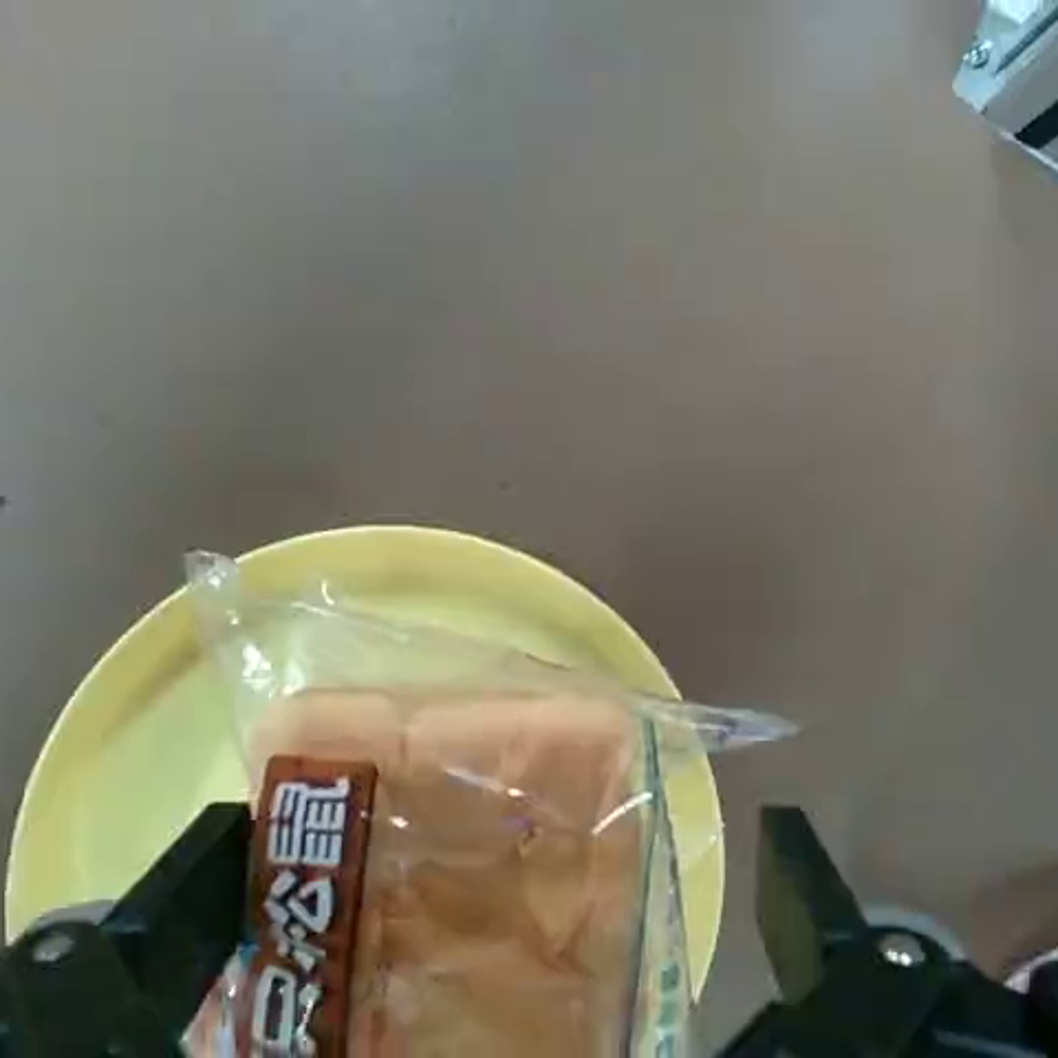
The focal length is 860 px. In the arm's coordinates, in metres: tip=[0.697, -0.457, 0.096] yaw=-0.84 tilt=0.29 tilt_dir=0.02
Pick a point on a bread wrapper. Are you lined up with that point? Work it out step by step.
Bread wrapper: at (457, 730)
Going straight down, the gripper lands at: (511, 818)
Gap right in the image ~ -0.010 m
Gap up in the image ~ 0.017 m
Image right, in the arm's axes = (cos(yaw), sin(yaw)) = (cos(-0.84), sin(-0.84)) = (0.667, -0.745)
Image up, in the arm's axes = (-sin(yaw), cos(yaw)) = (0.745, 0.667)
Move = gap right * image right + gap up * image up = -0.010 * (0.667, -0.745) + 0.017 * (0.745, 0.667) = (0.006, 0.019) m
New position = tip + move = (0.697, -0.457) + (0.006, 0.019) = (0.703, -0.438) m
Distance to move = sqrt(0.006**2 + 0.019**2) = 0.01992 m
Lined up (within 0.02 m)? 0.01992 < 0.02, so yes
